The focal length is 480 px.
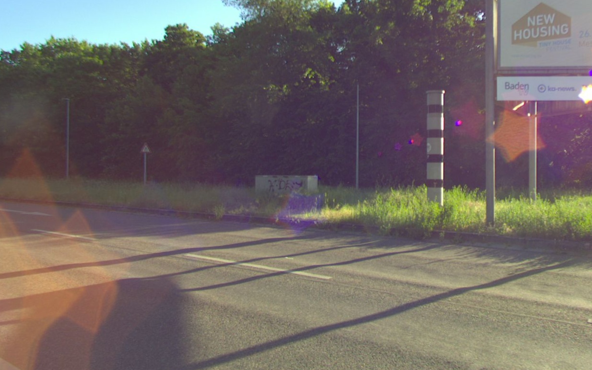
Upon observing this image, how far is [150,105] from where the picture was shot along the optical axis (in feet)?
139

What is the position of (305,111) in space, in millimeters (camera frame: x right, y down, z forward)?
(707, -5162, 34184)

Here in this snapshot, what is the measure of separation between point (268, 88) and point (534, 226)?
2651 cm

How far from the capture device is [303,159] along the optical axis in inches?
1297

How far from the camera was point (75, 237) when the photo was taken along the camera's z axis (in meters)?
10.9

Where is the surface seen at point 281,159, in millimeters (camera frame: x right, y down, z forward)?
(-980, -1789, 34623)

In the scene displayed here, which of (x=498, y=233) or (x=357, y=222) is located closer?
(x=498, y=233)

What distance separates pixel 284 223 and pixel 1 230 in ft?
22.9

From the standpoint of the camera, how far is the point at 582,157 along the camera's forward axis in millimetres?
25038

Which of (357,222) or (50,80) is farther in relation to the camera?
(50,80)

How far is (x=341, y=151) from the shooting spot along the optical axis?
30635mm

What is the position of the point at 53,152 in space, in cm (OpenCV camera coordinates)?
(-2508, -338, 5318)

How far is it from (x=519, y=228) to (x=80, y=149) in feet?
171

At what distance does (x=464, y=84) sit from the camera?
24.8 meters

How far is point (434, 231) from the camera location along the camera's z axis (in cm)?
875

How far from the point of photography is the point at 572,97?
8.39 m

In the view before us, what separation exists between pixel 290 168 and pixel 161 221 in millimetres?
20254

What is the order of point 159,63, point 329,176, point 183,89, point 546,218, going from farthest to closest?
point 159,63 → point 183,89 → point 329,176 → point 546,218

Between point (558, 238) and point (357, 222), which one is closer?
point (558, 238)

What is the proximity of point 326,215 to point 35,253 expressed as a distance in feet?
18.3

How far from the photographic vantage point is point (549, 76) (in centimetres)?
877

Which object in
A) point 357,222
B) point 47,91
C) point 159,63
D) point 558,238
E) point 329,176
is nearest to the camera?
point 558,238

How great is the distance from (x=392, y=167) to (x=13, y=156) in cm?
4866
